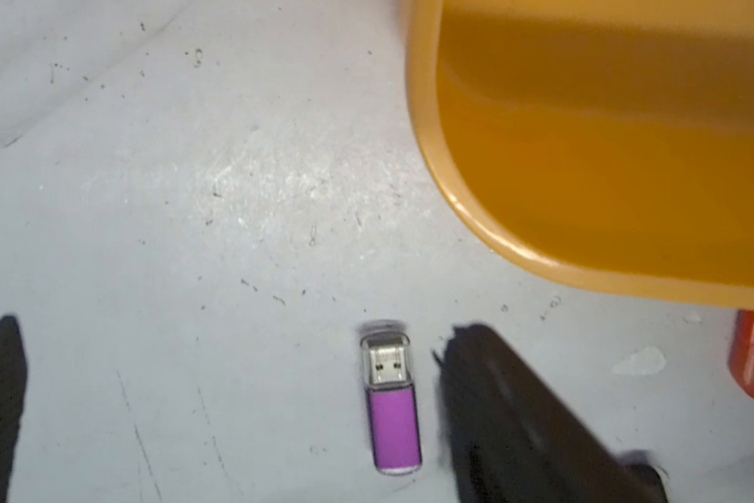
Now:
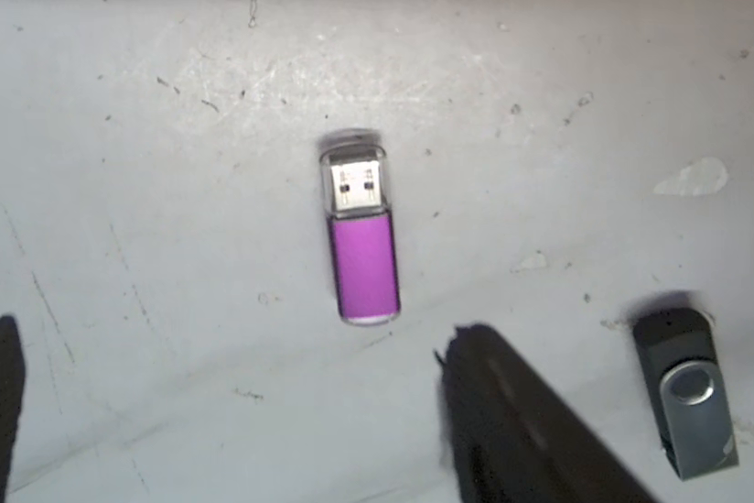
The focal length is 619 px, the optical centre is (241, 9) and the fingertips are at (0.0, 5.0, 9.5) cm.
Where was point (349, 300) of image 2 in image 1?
[382, 454]
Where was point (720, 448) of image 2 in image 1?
out of view
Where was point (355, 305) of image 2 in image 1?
[387, 458]
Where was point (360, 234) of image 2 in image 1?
[391, 401]
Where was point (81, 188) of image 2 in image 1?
[179, 359]
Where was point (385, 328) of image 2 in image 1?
[410, 477]
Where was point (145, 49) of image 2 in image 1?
[234, 259]
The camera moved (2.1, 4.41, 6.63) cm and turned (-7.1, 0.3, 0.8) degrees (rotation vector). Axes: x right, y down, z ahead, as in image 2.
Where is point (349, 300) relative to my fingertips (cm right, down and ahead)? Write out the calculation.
In image 1: (382, 454)
Lens distortion: small, but non-square pixels can throw off triangulation
Depth ~ 16.7 cm
Right of the camera ~ 2.9 cm
Down from the camera ~ 7.4 cm
Offset = (right, down, depth) - fingertips = (2.9, 7.4, 16.7) - (0.0, 5.0, 9.5) = (2.9, 2.4, 7.2) cm
Would the fingertips close on that exact spot? no
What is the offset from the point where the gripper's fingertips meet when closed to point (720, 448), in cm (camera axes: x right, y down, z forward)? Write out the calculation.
In image 1: out of view, so can't triangulate
Depth ~ 17.6 cm
Right of the camera ~ 13.7 cm
Down from the camera ~ 11.7 cm
Offset = (right, down, depth) - fingertips = (13.7, 11.7, 17.6) - (0.0, 5.0, 9.5) = (13.7, 6.7, 8.1) cm
Would the fingertips close on that exact spot? no
